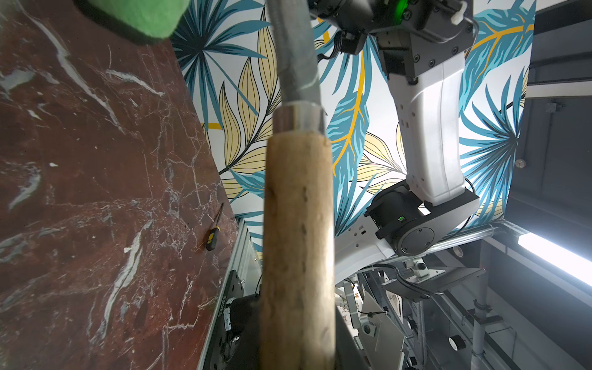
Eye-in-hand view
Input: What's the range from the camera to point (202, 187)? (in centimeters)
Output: Maybe 45.4 cm.
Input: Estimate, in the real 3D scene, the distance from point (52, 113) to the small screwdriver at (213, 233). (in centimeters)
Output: Roughly 29.1 cm.
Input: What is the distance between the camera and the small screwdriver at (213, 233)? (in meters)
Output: Looks like 0.428 m.
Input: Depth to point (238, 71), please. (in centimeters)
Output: Approximately 55.4 cm.
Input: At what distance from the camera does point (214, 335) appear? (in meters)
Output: Looks like 0.353 m.
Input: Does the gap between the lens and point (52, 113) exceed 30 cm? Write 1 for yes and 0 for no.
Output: 0
